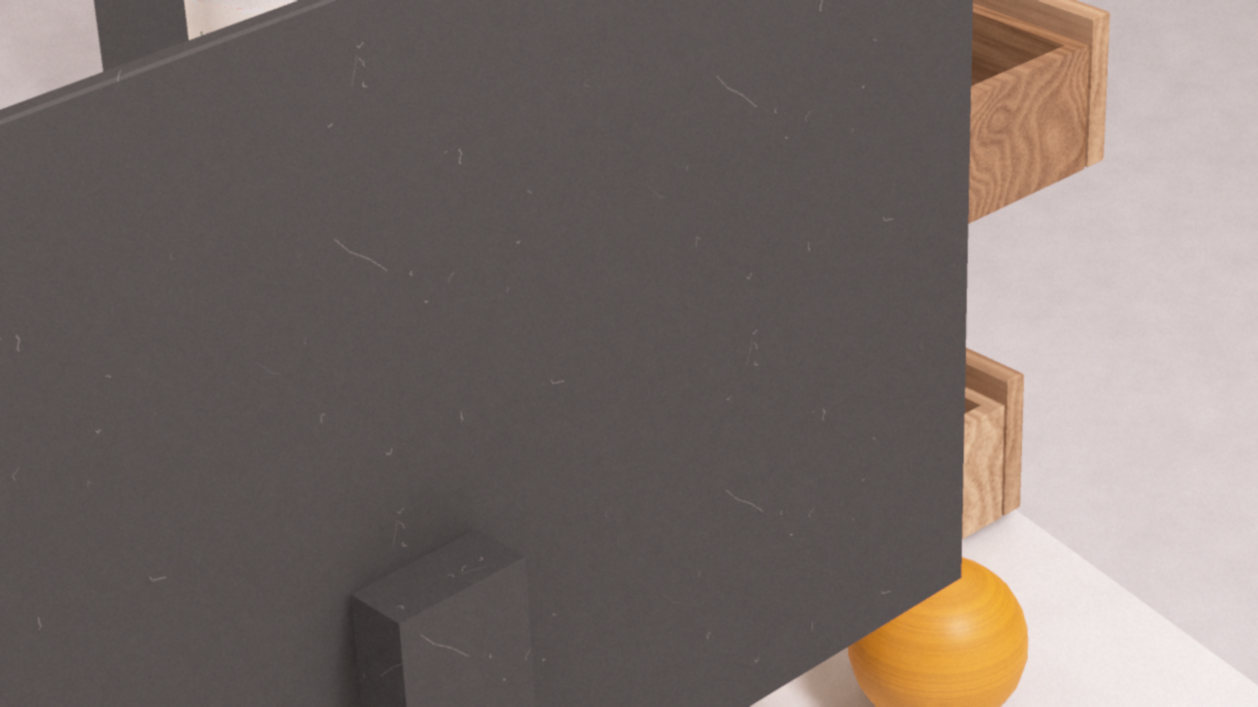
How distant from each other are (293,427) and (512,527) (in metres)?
0.116

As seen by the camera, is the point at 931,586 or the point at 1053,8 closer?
the point at 931,586

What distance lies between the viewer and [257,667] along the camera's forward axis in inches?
38.72

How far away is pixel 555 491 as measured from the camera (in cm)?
105.7

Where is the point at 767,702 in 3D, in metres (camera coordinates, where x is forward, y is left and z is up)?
(1.414, -0.064, -0.163)

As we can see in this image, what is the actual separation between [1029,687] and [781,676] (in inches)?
10.38

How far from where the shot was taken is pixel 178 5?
140.73 inches

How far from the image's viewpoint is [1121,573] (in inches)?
117.15

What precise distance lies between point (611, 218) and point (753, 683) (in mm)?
234

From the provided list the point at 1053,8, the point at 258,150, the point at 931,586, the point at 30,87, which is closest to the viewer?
the point at 258,150

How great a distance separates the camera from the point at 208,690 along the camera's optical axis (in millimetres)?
972

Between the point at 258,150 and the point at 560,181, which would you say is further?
the point at 560,181

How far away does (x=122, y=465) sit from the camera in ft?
3.001

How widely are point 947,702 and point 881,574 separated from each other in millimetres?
162

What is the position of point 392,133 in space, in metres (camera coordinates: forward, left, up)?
(0.946, 0.074, 0.069)

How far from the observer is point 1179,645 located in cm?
144.2

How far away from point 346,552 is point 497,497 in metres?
0.066

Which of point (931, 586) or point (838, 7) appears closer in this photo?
point (838, 7)

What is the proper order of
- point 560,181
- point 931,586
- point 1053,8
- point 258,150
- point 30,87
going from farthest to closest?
point 30,87, point 1053,8, point 931,586, point 560,181, point 258,150

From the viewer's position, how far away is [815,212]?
1.105 metres

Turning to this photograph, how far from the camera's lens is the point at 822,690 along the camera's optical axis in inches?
55.95

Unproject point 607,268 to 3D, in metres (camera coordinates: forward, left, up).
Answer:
(1.037, 0.007, 0.029)

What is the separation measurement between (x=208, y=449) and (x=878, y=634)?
0.496m
